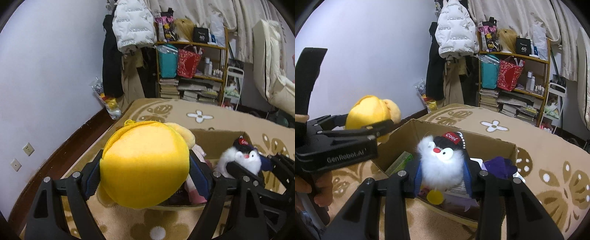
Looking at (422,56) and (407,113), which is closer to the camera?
(422,56)

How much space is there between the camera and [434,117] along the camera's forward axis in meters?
0.545

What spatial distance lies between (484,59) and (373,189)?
3.671 feet

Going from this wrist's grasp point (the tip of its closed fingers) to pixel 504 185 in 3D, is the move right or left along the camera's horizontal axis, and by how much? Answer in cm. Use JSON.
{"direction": "right", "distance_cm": 4.3}

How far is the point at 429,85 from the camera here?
3.627 ft

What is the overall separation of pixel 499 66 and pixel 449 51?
0.460 metres

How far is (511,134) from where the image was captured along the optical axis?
35.6cm

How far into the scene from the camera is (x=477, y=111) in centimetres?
54.0

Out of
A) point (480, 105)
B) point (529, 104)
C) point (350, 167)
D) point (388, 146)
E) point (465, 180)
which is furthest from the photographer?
point (480, 105)

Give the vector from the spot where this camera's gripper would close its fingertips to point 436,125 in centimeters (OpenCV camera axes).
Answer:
(-1.3, -3.0, 11.9)

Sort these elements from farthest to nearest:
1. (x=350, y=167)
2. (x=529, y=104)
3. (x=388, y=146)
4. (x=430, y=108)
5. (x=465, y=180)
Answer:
1. (x=430, y=108)
2. (x=529, y=104)
3. (x=350, y=167)
4. (x=388, y=146)
5. (x=465, y=180)

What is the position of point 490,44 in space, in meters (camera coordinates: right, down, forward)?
(0.448, -0.725, 0.805)

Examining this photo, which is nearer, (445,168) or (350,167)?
(445,168)

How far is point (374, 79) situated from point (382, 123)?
1036mm

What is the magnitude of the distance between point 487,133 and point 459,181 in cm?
32.0

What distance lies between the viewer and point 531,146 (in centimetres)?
29.2

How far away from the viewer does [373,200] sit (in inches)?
1.98

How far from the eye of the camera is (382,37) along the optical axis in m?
0.753

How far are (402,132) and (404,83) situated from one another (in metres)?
1.015

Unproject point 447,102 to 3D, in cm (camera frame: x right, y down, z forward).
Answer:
(5.8, -21.9, 123.8)

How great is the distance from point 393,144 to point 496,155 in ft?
0.741

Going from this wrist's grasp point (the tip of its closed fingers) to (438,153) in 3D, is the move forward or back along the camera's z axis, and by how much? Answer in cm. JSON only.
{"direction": "back", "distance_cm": 2.7}

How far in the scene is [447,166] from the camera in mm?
93

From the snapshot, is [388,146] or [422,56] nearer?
[388,146]

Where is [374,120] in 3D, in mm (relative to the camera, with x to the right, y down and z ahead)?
(-86, -2, 127)

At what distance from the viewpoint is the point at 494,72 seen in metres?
0.870

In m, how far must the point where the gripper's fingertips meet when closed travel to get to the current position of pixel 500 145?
0.125
